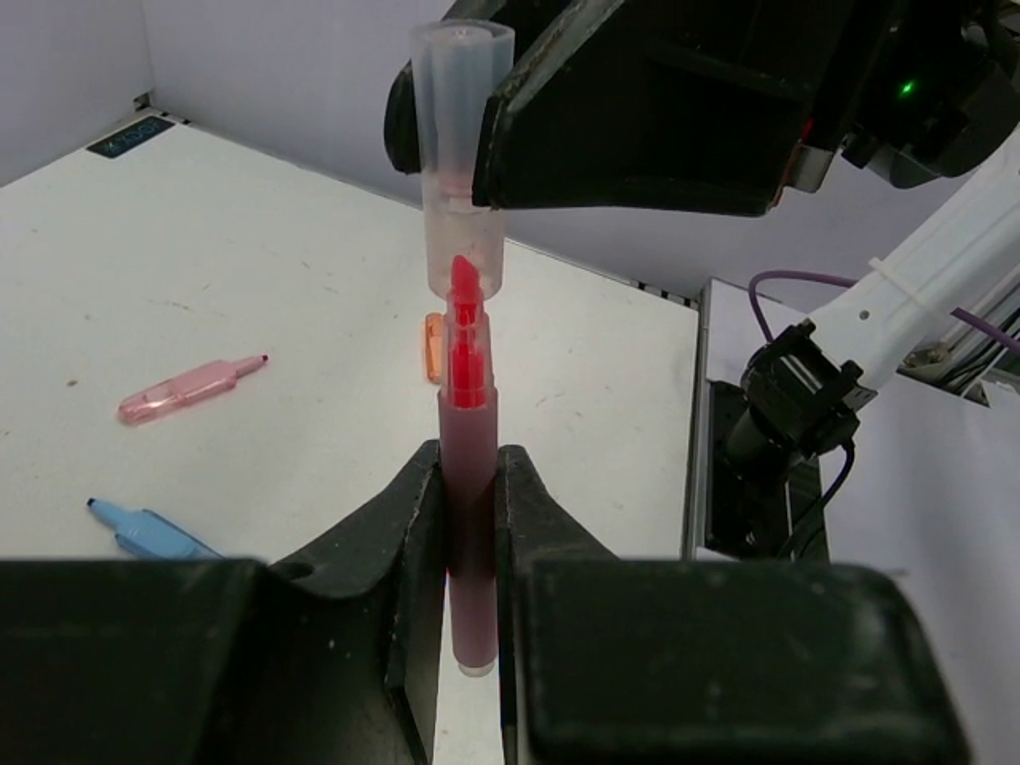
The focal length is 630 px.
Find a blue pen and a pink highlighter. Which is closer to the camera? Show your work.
Blue pen: pixel (144, 533), depth ≈ 38.9 cm
Pink highlighter: pixel (214, 378), depth ≈ 48.8 cm
Compare the depths: 38.9 < 48.8
Closer to the camera: blue pen
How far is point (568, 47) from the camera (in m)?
0.085
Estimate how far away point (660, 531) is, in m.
0.500
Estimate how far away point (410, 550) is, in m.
0.085
